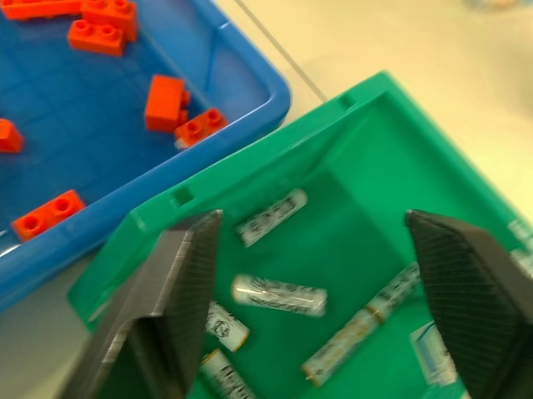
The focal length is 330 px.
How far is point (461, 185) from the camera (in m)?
0.164
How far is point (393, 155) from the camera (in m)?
0.189
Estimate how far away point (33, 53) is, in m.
0.225
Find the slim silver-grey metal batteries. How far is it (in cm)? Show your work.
Location: (279, 293)
Opposite edges: (232, 287), (325, 304)
Apparent size = √((325 − 232)² + (304 − 287)²) = 95 px
Physical size ≈ 5.7 cm
Distance = focal length × physical size ÷ apparent size = 330 × 5.7 ÷ 95 = 19.8 cm
